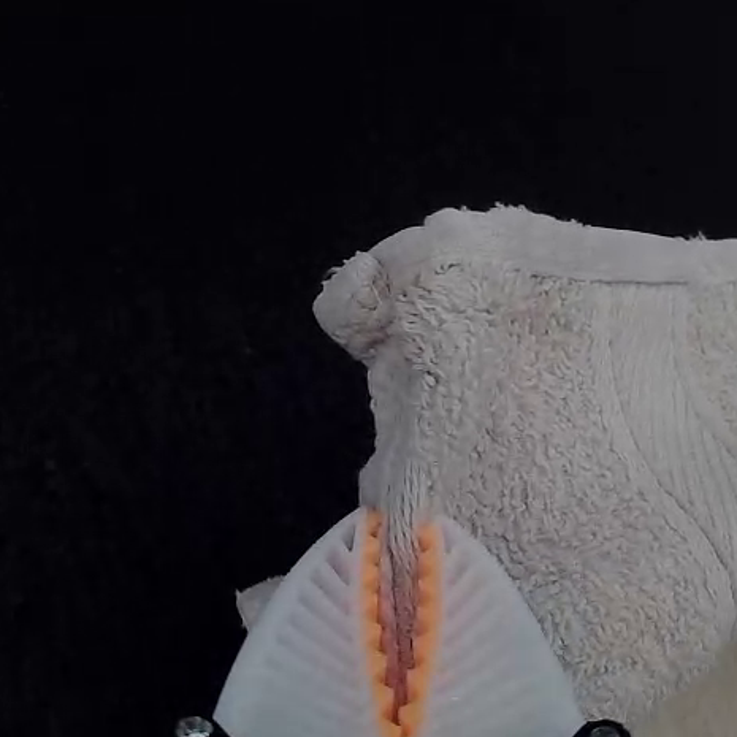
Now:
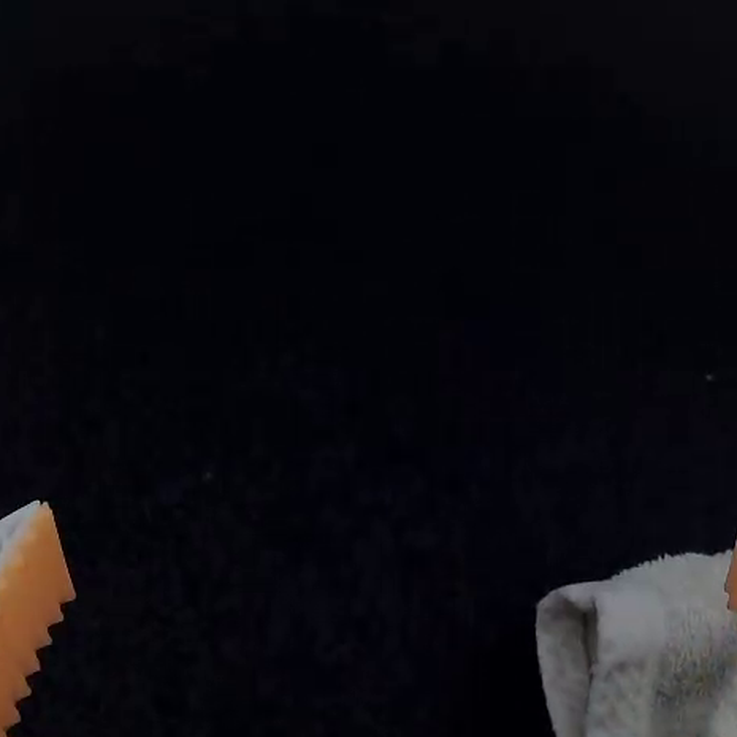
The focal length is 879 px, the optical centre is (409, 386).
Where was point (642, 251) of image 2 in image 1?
[355, 157]
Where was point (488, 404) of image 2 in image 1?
[165, 474]
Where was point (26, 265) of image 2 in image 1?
out of view
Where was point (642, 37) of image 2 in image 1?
out of view
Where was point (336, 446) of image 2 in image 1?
out of view
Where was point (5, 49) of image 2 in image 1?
out of view
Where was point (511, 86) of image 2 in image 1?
out of view
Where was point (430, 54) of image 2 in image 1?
out of view
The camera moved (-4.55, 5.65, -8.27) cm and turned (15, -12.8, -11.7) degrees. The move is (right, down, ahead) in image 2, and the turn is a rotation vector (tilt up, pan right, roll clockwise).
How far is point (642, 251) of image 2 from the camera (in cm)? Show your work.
In image 1: (355, 157)
Lens distortion: too large to triangulate
Depth by eye ≈ 33.4 cm
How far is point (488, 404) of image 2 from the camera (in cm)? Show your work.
In image 1: (165, 474)
Lens distortion: too large to triangulate
Depth by eye ≈ 27.1 cm
